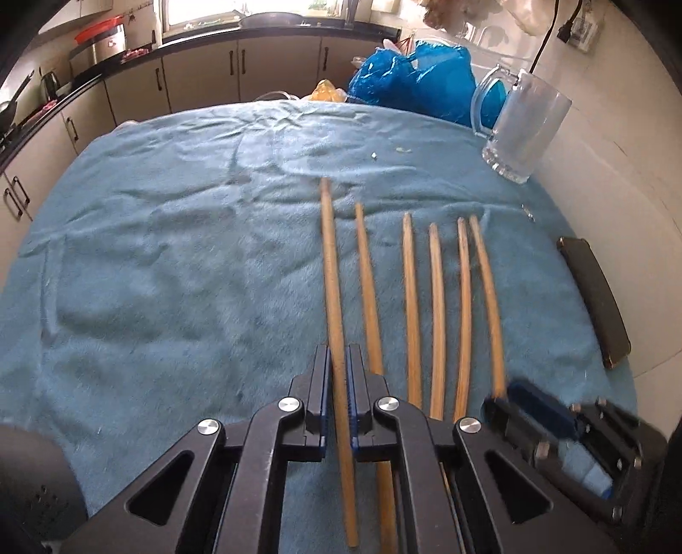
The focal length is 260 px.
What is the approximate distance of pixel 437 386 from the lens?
127mm

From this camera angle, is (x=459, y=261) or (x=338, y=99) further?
(x=338, y=99)

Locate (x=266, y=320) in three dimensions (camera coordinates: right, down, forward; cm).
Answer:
(-3.9, 1.9, 13.6)

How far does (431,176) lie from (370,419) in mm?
233

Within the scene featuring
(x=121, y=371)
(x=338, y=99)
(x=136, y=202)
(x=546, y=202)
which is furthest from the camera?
(x=338, y=99)

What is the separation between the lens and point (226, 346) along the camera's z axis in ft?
0.409

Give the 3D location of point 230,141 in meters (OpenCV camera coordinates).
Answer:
(-0.109, -0.145, 0.220)

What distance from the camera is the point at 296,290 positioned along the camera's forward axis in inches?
5.82

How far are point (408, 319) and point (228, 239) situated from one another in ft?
0.405

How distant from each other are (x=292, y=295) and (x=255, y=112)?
0.256 meters

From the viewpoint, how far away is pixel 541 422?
91mm

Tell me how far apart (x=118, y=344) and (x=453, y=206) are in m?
0.274

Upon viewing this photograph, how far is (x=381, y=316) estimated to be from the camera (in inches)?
5.79

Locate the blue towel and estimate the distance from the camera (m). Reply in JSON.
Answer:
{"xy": [171, 256], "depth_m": 0.146}

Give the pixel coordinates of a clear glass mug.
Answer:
(520, 128)

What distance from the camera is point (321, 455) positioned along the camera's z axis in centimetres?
6.6

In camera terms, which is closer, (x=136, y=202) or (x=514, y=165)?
(x=136, y=202)

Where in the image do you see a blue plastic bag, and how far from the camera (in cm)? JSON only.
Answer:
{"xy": [409, 77], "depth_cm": 41.6}

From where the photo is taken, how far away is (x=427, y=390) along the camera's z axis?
0.128 meters

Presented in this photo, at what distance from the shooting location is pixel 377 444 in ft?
0.214
